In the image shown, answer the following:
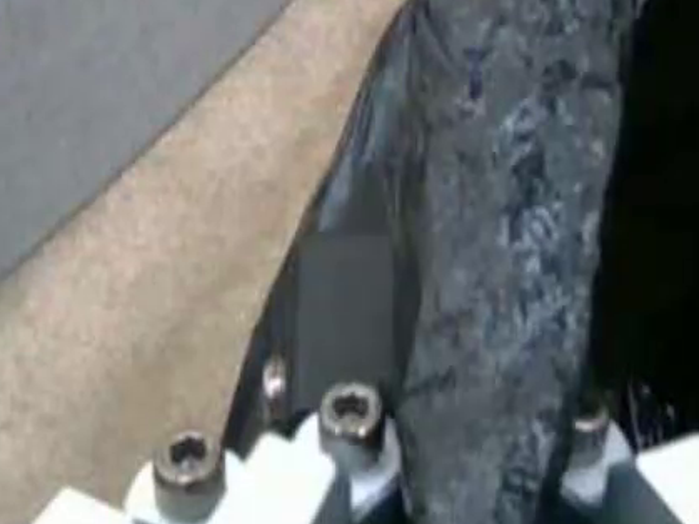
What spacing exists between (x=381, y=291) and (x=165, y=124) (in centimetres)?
56.5

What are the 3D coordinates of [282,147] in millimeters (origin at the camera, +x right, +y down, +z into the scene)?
(-54, -71, 665)

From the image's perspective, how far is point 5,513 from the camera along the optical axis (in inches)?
19.40

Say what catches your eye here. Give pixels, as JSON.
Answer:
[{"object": "black bag", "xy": [509, 167]}]

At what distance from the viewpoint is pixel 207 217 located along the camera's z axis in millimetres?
620

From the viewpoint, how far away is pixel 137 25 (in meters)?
0.583

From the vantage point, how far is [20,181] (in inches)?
21.66

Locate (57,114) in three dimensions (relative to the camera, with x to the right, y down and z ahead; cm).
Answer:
(-20.0, -7.6, 55.3)

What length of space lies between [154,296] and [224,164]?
110mm

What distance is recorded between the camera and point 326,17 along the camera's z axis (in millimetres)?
748

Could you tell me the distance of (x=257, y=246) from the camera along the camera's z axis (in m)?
0.611

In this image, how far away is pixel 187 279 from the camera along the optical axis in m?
0.590

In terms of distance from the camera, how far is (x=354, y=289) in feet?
0.388
